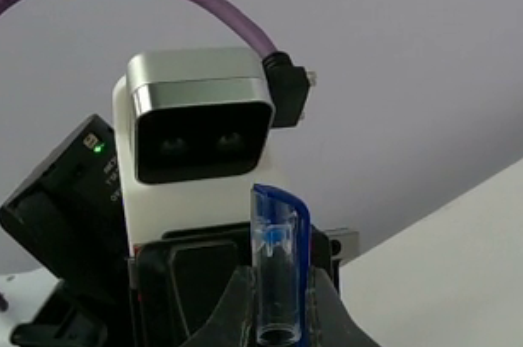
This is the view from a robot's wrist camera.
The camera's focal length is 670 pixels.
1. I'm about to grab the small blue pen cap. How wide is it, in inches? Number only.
0.4
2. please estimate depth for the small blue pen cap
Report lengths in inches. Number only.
5.5
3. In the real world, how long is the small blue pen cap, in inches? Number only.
1.3
